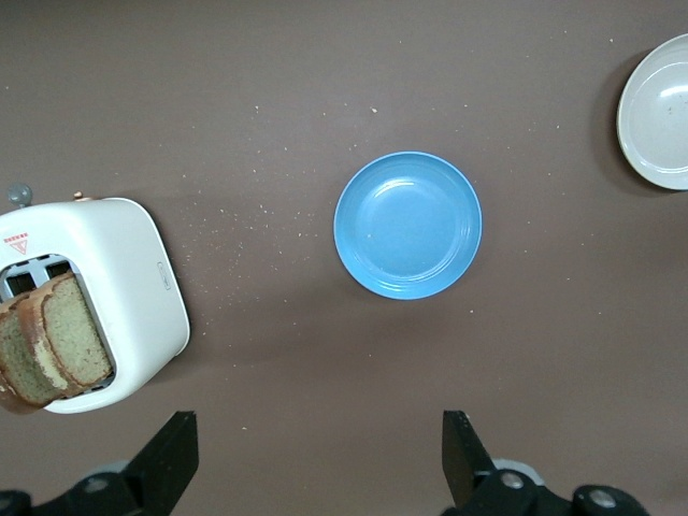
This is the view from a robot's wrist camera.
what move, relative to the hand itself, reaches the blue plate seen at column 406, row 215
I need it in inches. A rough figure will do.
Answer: 4 to the right, 4 up, 16 forward
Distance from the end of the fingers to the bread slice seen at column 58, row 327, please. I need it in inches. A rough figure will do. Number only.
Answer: 13
